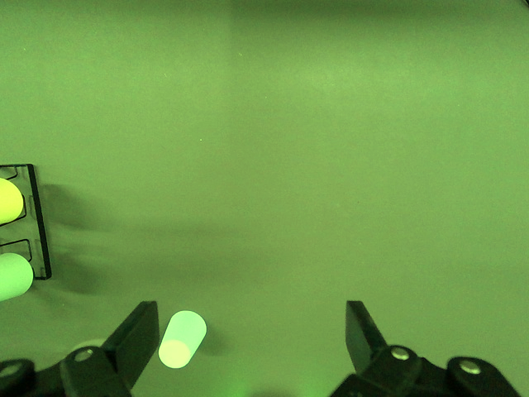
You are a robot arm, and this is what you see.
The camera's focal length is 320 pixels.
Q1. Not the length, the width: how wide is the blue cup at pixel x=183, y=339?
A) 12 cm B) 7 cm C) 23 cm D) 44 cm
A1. B)

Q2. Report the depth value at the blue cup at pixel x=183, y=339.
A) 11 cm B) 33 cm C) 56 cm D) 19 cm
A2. C)

